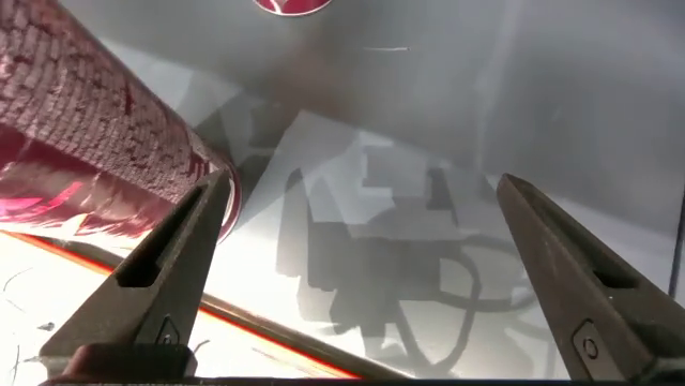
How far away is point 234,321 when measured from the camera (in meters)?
0.19

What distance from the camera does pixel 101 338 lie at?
63 mm

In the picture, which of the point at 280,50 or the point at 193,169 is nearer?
the point at 193,169

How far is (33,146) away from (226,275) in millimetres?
125

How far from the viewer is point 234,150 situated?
0.22 metres

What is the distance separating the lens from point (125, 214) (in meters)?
0.13

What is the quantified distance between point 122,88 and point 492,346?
7.88 inches

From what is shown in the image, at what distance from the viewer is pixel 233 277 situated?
19.7 cm

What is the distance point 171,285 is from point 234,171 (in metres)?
0.14

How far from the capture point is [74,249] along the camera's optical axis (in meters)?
0.21

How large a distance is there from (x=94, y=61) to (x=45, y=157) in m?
0.03

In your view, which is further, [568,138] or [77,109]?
[568,138]

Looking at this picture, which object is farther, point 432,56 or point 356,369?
point 432,56

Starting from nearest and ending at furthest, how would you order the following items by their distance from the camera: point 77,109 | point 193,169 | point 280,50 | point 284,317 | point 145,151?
point 77,109
point 145,151
point 193,169
point 284,317
point 280,50

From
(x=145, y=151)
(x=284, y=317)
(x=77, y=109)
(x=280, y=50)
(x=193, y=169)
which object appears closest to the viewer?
(x=77, y=109)

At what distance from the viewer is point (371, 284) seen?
19.3 cm

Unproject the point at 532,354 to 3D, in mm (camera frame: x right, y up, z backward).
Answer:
(99, -84, -179)

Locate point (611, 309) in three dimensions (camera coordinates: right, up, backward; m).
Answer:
(0.055, -0.024, -0.070)

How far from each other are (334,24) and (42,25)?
0.610 ft

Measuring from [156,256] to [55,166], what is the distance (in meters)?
0.04

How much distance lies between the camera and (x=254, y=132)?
22.1 centimetres

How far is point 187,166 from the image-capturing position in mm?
151

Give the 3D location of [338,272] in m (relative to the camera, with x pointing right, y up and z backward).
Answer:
(-0.002, -0.046, -0.195)
